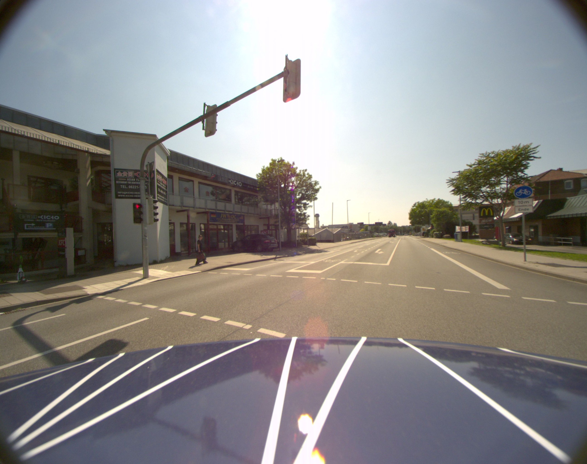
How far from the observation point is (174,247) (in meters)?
17.4

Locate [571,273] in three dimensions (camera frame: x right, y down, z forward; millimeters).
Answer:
(9617, 1348, 7168)

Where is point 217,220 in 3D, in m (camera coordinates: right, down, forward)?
(-7.27, -1.32, 19.35)

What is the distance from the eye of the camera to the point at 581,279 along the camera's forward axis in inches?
247

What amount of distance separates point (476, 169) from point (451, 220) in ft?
129

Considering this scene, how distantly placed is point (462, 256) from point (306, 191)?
18.3m

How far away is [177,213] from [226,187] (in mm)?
6640

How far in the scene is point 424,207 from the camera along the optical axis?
61692 mm

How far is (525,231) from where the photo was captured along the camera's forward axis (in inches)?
1101

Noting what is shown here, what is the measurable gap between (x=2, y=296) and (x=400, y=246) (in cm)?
2624

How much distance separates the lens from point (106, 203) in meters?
14.0

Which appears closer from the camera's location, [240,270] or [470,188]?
[240,270]

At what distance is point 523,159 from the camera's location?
1638 centimetres

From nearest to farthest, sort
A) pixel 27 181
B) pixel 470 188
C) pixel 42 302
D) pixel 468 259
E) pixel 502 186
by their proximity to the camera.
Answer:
1. pixel 42 302
2. pixel 468 259
3. pixel 27 181
4. pixel 502 186
5. pixel 470 188

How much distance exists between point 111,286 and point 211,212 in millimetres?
11826

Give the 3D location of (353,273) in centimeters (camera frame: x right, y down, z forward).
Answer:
(231, 154, 814)

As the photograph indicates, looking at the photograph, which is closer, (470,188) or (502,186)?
(502,186)

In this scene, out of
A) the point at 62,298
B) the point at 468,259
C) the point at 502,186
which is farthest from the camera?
the point at 502,186

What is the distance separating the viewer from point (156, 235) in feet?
40.8

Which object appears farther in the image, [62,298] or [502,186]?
[502,186]

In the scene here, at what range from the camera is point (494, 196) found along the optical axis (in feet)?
58.8

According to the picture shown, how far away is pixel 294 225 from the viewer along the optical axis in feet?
80.2

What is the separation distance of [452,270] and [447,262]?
2273 mm
